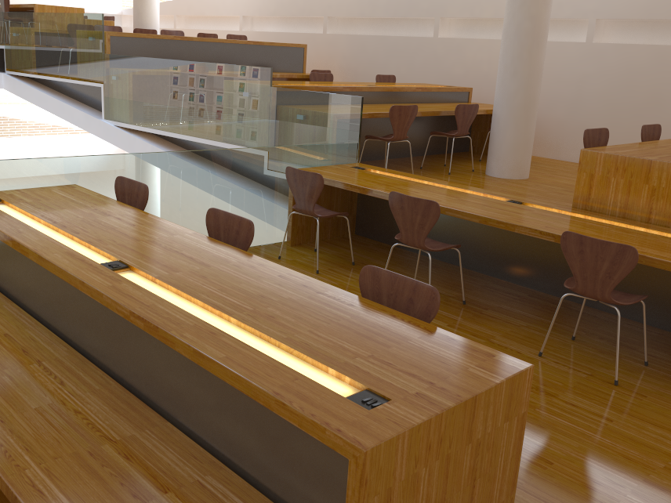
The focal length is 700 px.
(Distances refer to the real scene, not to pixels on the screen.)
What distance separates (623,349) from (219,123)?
4.47 metres

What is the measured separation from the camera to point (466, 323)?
13.4 ft

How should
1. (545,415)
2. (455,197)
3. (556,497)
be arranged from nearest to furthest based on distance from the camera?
(556,497), (545,415), (455,197)

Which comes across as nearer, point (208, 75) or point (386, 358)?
point (386, 358)

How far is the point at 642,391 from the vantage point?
3392 millimetres

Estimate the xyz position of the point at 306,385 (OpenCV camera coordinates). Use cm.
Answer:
(-8, 37, 192)

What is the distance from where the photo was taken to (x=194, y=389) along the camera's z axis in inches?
84.9

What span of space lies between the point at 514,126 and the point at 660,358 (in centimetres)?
345

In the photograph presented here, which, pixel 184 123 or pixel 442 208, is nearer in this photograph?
pixel 442 208

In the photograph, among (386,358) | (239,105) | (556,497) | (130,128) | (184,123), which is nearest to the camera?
(386,358)

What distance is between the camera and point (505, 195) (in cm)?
479

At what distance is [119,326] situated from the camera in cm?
247

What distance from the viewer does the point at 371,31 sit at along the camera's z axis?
10.5m

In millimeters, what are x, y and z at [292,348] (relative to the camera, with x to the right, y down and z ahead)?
(-132, 298, 2145)

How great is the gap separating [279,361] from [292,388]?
213mm

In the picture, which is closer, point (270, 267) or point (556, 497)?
point (556, 497)

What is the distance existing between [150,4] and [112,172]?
25.7ft

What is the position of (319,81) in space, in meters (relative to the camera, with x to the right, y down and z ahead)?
(-0.19, -2.04, 8.27)

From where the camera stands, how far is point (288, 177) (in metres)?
4.89

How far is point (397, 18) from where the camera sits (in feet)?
33.3

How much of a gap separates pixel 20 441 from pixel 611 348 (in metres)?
3.04

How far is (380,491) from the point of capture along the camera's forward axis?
5.62 ft

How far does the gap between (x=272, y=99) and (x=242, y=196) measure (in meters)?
1.56
